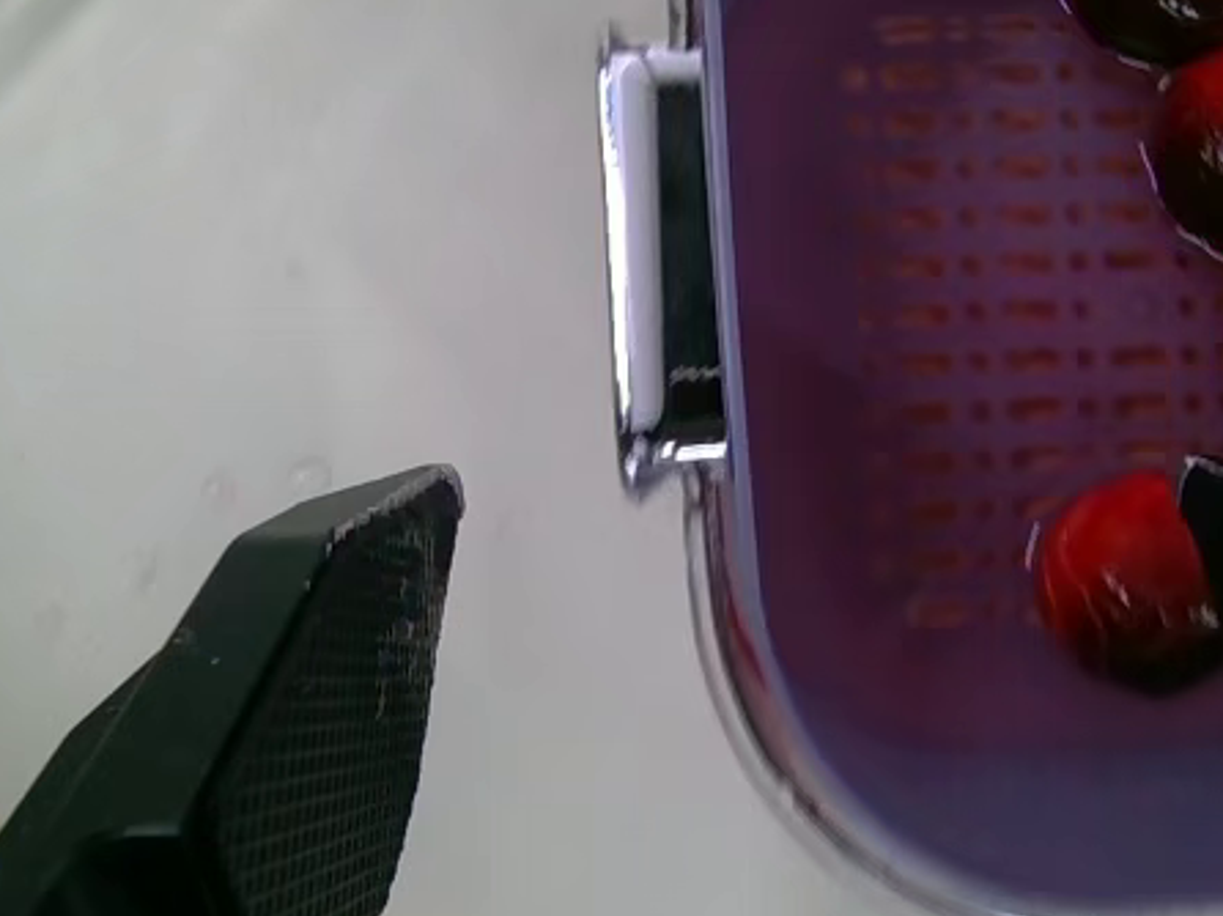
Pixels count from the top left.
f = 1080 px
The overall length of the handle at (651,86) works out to 4.5cm.
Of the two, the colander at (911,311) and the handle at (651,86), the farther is the colander.
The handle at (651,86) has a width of 1.1cm.
